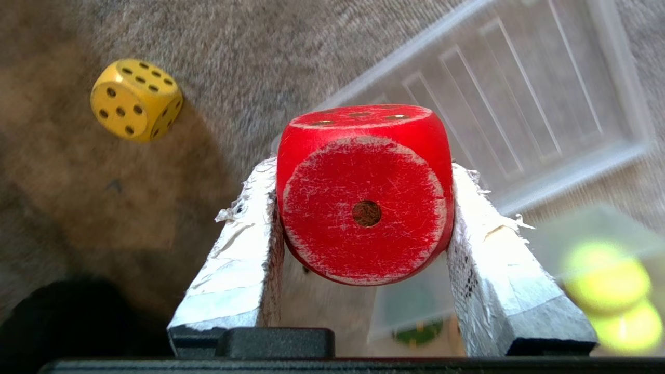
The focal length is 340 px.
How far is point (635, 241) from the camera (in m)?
0.28
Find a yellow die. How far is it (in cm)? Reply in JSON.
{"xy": [136, 100], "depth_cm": 25.5}
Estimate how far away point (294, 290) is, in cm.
40.6
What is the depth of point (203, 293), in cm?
7.9
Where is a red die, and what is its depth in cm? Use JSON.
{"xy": [364, 198], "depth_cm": 9.4}
